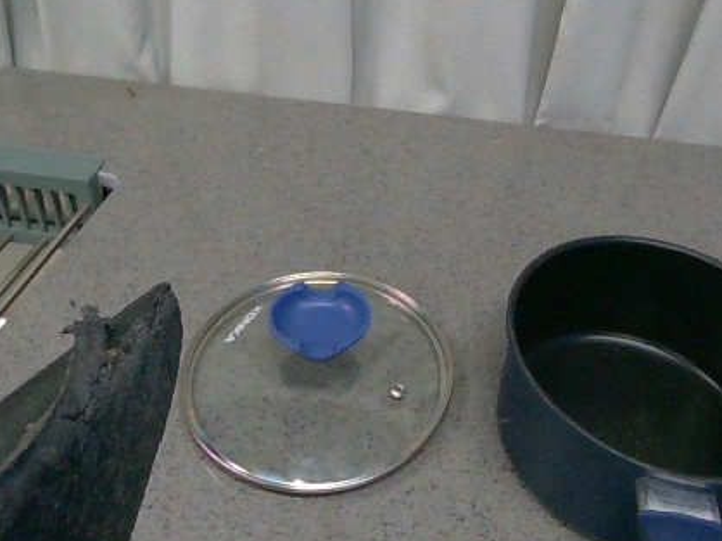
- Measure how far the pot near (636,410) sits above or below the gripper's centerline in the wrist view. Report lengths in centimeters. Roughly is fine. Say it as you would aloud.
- Twenty-seven centimetres down.
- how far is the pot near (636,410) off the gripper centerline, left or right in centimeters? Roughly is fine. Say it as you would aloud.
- Fourteen centimetres to the right.
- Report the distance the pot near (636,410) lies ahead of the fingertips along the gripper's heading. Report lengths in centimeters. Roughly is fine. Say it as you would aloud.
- Twenty-two centimetres.
